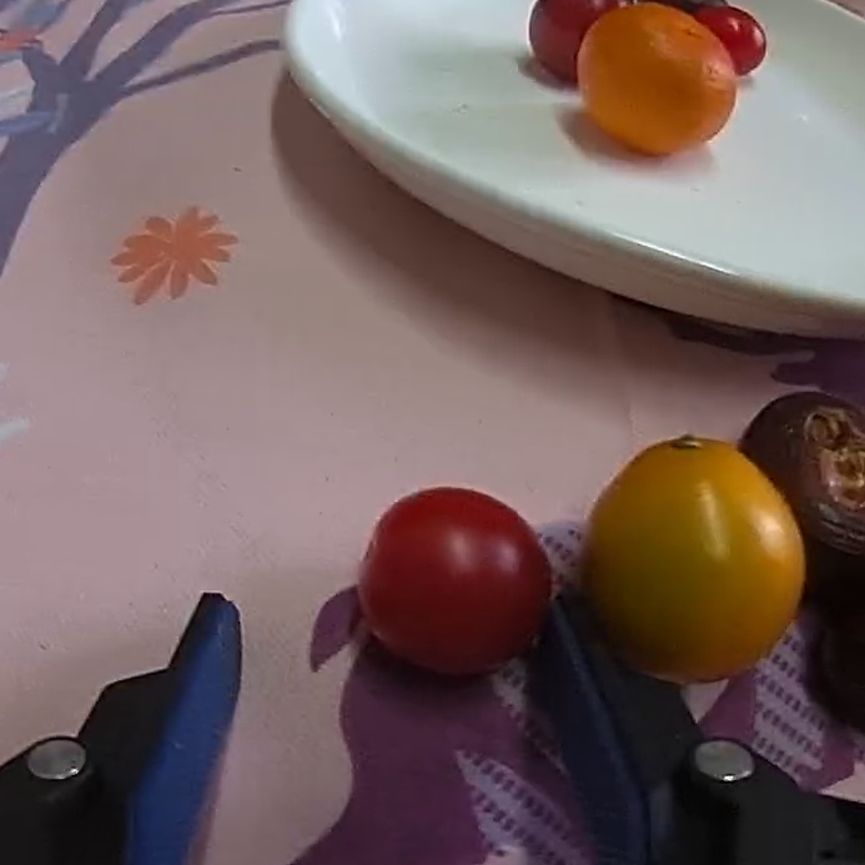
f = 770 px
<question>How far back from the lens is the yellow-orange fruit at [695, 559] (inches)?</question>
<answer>3.9 in</answer>
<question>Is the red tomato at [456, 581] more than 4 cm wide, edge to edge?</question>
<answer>Nope</answer>
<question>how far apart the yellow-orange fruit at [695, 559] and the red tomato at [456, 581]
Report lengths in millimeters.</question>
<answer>34 mm</answer>
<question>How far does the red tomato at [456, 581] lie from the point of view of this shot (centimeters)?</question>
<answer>10.8 cm</answer>
